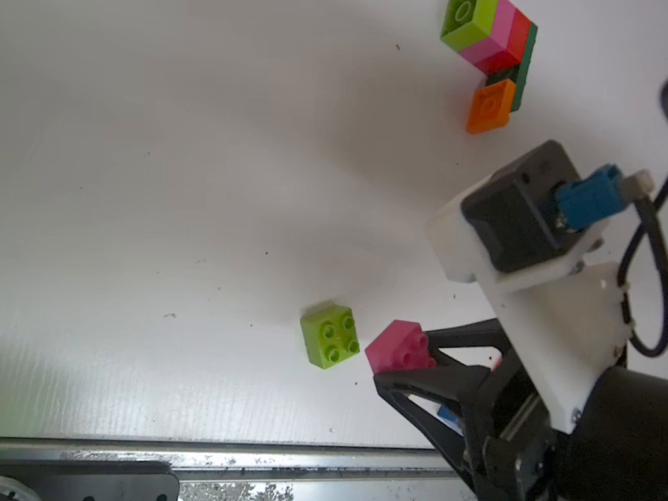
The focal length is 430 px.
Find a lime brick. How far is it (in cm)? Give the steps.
Location: (330, 336)
Edge pixels: (304, 341), (355, 328)
Span in the image = √((355 − 304)² + (341 − 328)²) = 53 px
Physical span ≈ 3.5 cm
Depth = focal length × physical span ÷ span in the image = 430 × 3.5 ÷ 53 = 28.4 cm
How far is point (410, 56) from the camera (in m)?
0.322
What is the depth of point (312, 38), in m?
0.285
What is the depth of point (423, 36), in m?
0.326
